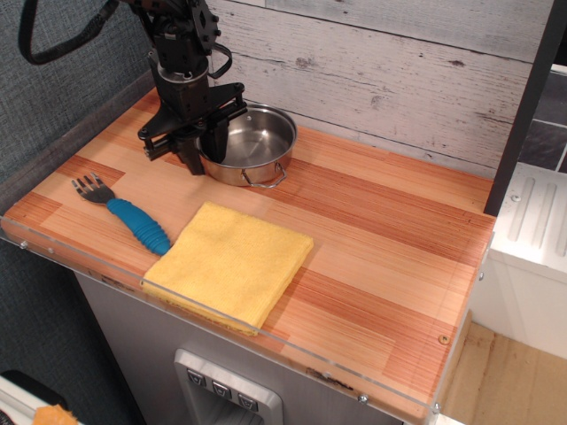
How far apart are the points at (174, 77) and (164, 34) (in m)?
0.034
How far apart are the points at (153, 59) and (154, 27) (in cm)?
3.2
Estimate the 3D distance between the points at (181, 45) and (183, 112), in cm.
6.2
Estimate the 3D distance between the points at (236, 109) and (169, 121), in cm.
6.7
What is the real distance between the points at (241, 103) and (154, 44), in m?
0.103
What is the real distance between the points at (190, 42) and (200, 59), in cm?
2.7
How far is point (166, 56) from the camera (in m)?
0.405
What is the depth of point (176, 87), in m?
0.421
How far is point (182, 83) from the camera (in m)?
0.413
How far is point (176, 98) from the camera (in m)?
0.435
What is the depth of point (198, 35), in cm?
38.8
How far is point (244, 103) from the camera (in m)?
0.489
